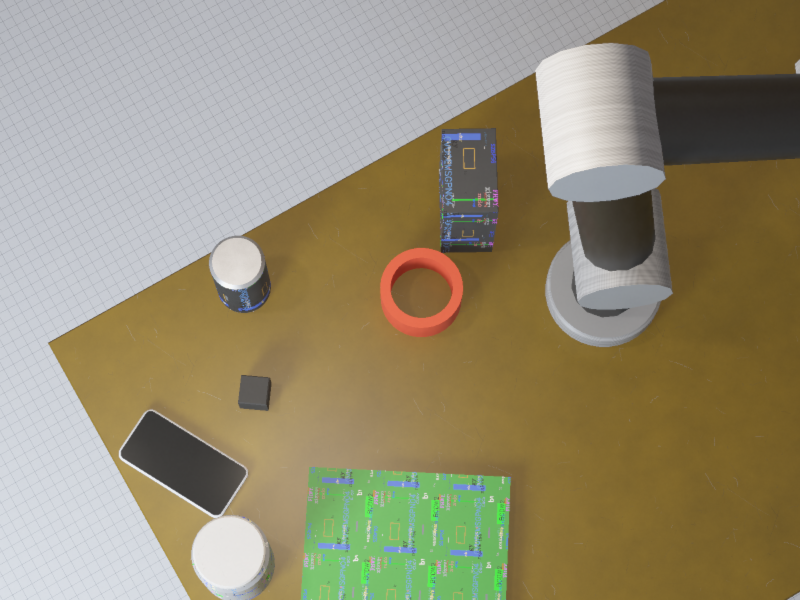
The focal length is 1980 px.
the block at 254,392 camera depth (feet): 7.8
pixel 250,307 depth from viewpoint (feet): 7.9
the phone at 183,463 distance from viewpoint (feet): 7.8
estimated depth of the box at 468,190 (feet): 7.6
depth to pixel 450,530 (feet): 7.8
pixel 206,549 z distance from camera (feet): 7.4
sensor-to-pixel 192,422 distance (feet): 7.9
